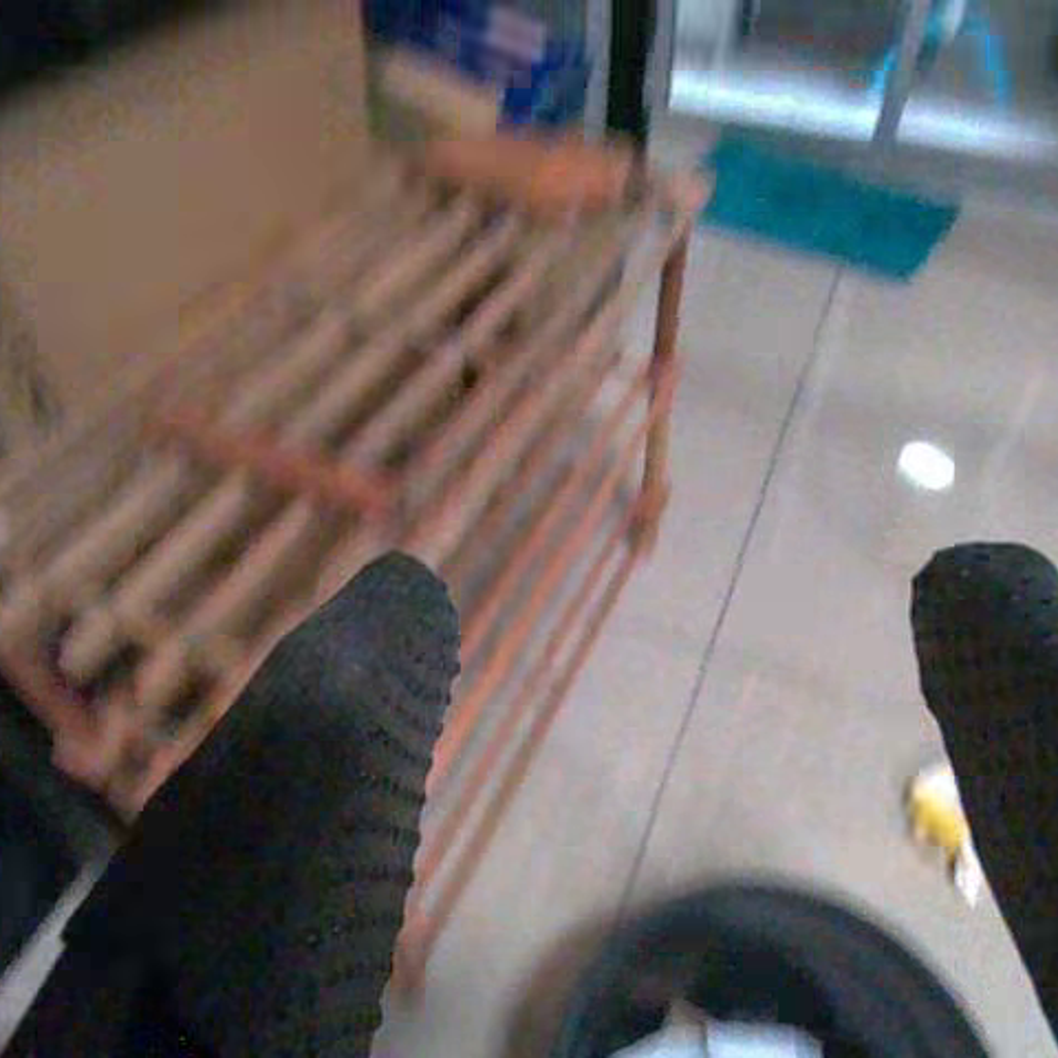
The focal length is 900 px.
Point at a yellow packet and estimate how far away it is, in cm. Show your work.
Location: (937, 814)
Edges: (921, 767), (960, 896)
Apparent size = sqrt((960 - 921)^2 + (896 - 767)^2) = 135 px
True size ≈ 11.4 cm
Distance = focal length * true size / apparent size = 900 * 11.4 / 135 = 76.0 cm
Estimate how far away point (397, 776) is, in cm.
8.0
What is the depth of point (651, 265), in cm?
68.7
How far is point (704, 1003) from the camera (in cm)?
63.2
